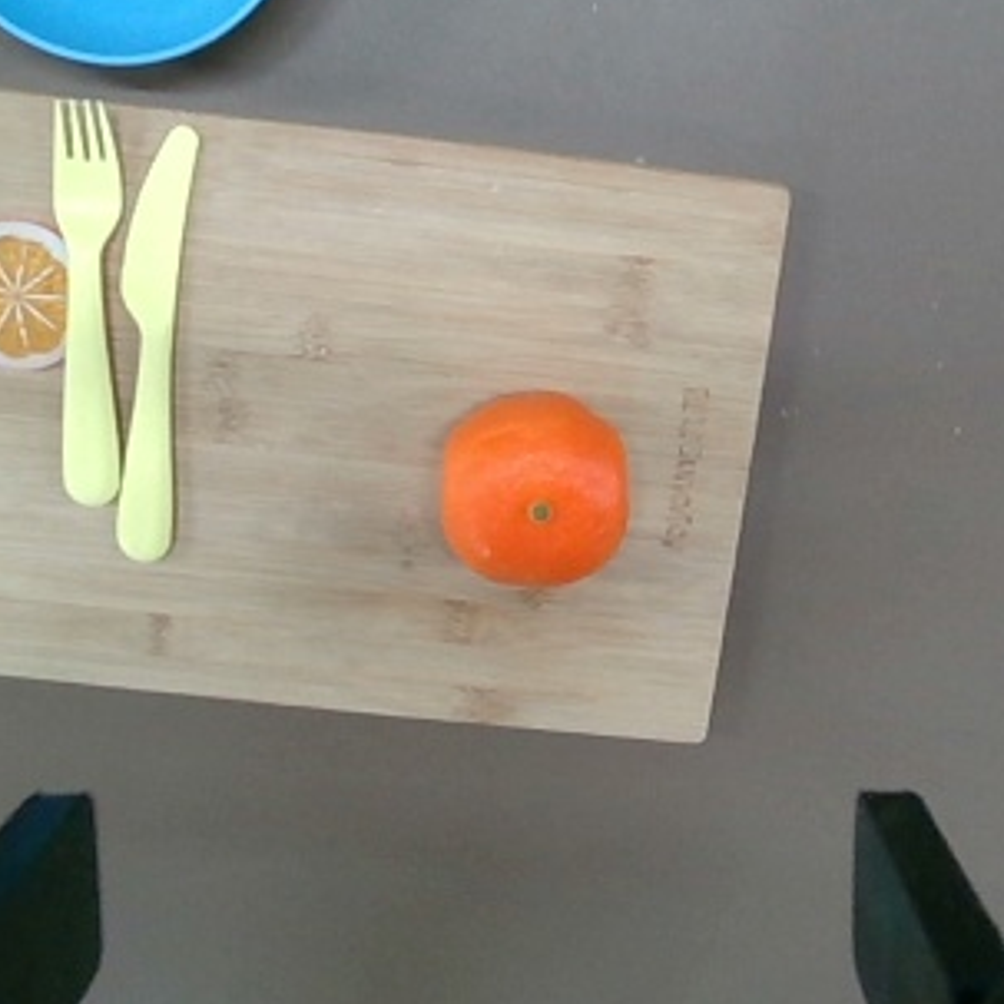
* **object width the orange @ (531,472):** 7 centimetres
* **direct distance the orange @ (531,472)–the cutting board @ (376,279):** 10 centimetres
